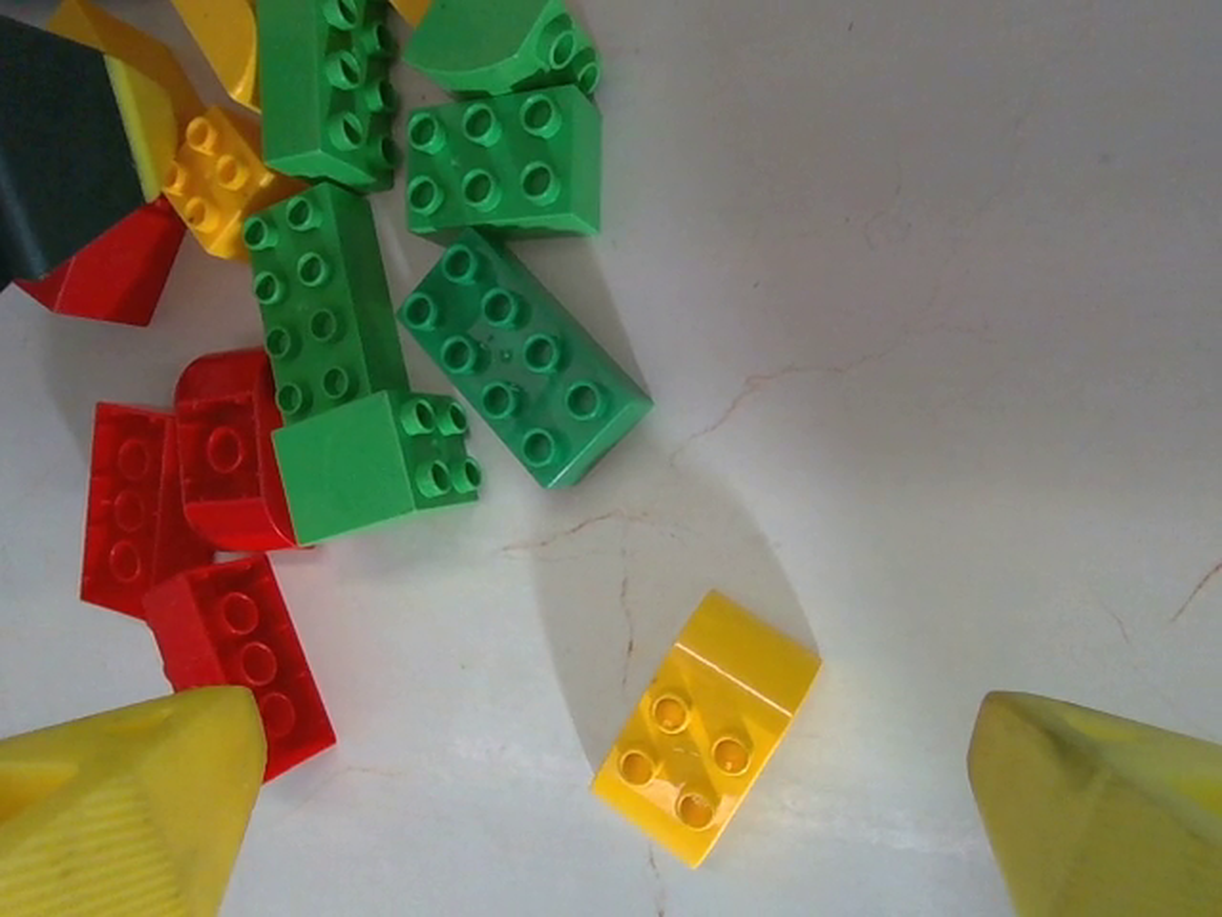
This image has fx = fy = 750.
the long green brick at x=516, y=354, width
(in mm) Answer in JSON.
Answer:
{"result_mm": 33}
length the long green brick at x=516, y=354 please
(in mm) Answer in JSON.
Answer:
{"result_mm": 64}
Can you measure the long green brick at x=516, y=354 to the small yellow studded plastic brick at x=218, y=182? (in mm) Answer in JSON.
Answer:
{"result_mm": 106}
